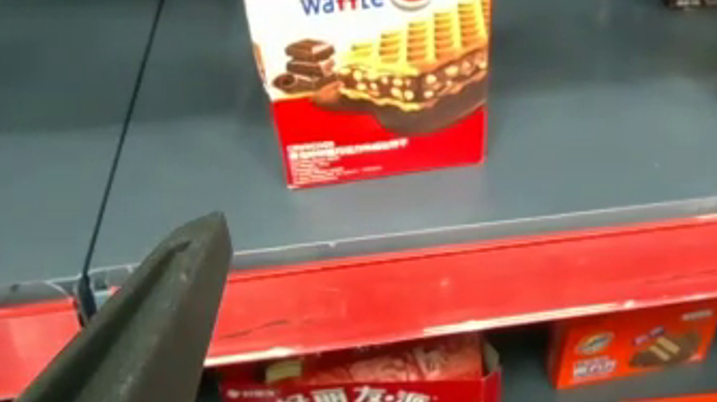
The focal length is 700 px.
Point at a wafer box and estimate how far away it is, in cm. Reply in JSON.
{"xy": [379, 24], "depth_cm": 28.0}
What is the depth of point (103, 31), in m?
0.441
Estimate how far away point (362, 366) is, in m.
0.597
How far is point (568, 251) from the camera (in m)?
0.315
